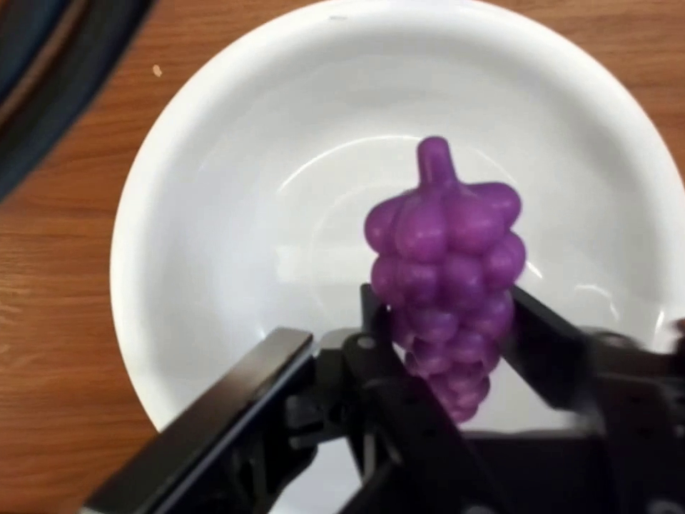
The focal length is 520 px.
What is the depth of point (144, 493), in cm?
8.0
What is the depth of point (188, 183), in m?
0.21
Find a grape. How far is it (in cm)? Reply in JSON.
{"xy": [447, 268], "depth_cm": 14.3}
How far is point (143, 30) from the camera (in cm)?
25.9
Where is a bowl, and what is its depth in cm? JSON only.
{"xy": [276, 150], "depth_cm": 23.9}
